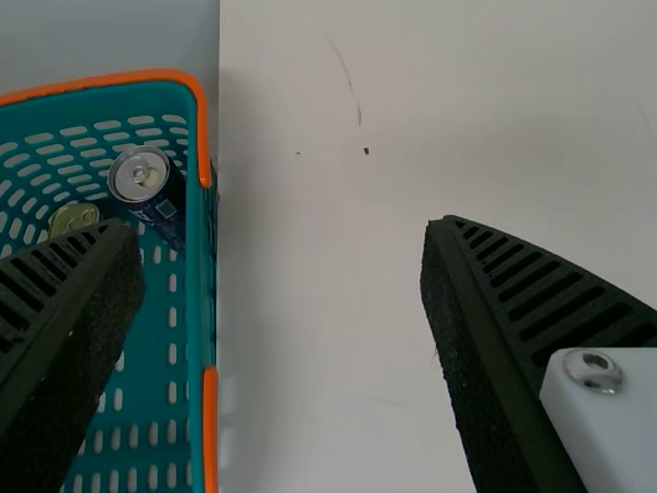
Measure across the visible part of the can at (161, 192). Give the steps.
Real size ~ 5.5 cm
Endpoints: (137, 218), (180, 173)
Size in pixels = sqrt((180 - 137)**2 + (218 - 173)**2) = 62 px
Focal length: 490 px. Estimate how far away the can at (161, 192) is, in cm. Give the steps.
Distance = focal length * real size / size in pixels = 490 * 5.5 / 62 = 43.5 cm
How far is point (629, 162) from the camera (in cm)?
38.1
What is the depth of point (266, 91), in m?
0.445
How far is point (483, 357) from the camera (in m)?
0.076
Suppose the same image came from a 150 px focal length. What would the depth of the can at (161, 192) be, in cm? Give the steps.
Distance = focal length * real size / size in pixels = 150 * 5.5 / 62 = 13.3 cm
